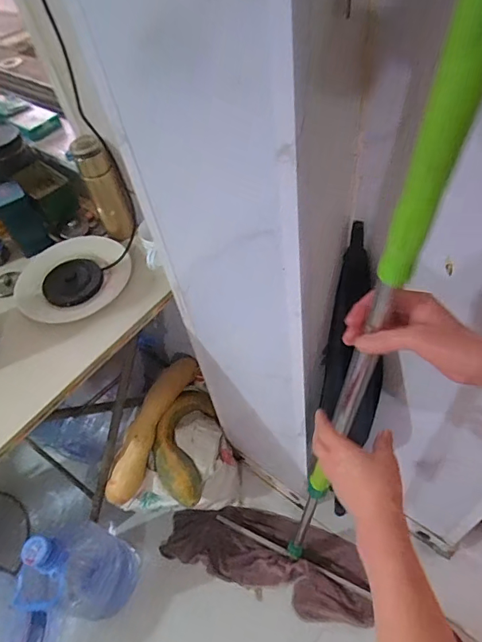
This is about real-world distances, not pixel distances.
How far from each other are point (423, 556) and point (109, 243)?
1.235 m

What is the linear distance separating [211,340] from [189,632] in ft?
2.830

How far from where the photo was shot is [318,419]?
58.2 centimetres

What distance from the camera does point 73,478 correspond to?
4.549ft

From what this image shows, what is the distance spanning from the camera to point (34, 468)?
58.70 inches

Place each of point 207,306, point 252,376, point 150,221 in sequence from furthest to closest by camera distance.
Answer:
point 252,376 > point 207,306 > point 150,221

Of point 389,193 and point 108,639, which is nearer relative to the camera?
point 389,193

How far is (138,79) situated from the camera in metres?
0.522

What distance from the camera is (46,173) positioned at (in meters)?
1.074

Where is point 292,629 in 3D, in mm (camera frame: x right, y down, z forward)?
(138, 819, 1183)

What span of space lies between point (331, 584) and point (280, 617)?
169 mm

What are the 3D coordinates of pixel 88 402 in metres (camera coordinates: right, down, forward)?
(-0.395, 0.211, 1.152)

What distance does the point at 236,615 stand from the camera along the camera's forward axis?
4.009 feet

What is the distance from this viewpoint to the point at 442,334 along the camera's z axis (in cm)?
42.1

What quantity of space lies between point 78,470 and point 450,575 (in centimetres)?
113.2

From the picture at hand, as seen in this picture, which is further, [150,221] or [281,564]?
[281,564]

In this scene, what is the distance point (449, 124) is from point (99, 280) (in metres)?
0.786

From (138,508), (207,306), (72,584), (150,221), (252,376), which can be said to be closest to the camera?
(150,221)

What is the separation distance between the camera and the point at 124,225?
1017 mm

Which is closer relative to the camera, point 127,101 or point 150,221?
point 127,101

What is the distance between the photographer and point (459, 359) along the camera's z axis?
16.63 inches

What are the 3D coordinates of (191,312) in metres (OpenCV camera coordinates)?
(-0.097, -0.016, 0.882)

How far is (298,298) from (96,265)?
548mm
